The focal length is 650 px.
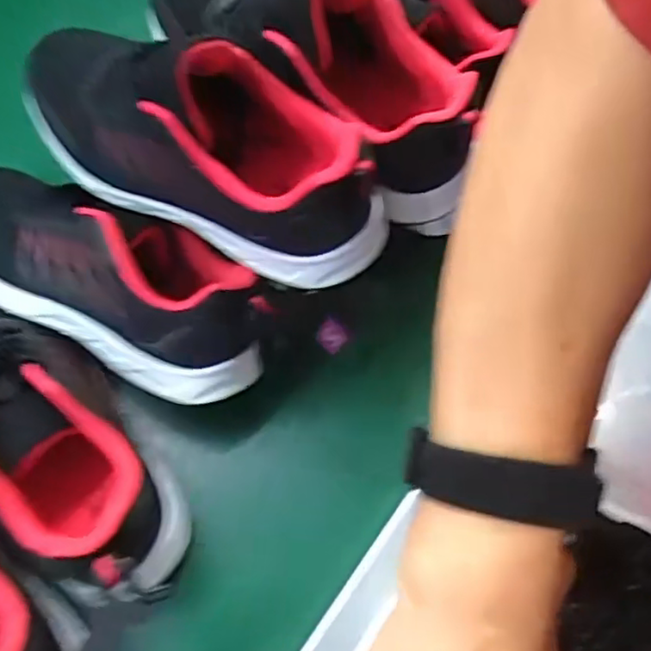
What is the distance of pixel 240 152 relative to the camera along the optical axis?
16.15 inches

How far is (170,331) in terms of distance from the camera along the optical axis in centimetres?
39.1

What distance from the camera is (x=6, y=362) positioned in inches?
15.70

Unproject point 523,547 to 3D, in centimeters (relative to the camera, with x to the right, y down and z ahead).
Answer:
(6.3, 7.1, 20.8)

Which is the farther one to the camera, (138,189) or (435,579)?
(138,189)

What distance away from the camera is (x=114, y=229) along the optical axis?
0.396 m

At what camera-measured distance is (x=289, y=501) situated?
1.472 ft

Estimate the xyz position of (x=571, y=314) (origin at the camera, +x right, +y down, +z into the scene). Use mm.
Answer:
(77, -3, 205)

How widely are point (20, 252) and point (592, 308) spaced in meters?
0.367

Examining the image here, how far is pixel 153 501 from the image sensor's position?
404 millimetres

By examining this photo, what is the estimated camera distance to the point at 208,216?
1.272 ft

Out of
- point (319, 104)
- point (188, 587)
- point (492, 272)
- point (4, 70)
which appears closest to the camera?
point (492, 272)

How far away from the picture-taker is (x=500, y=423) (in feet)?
0.696

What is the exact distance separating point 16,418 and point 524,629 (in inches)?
12.00

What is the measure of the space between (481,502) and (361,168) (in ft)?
0.579

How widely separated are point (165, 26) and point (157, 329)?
21.3cm

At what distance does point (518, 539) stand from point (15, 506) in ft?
0.927

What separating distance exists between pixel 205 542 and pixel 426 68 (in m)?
0.334

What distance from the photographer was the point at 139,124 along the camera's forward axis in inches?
14.04

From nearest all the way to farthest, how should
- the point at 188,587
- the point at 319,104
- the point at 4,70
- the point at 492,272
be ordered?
the point at 492,272, the point at 319,104, the point at 188,587, the point at 4,70

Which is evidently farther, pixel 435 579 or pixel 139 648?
pixel 139 648

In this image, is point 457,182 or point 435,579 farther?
point 457,182

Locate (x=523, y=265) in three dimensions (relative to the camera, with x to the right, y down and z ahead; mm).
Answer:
(61, -19, 203)
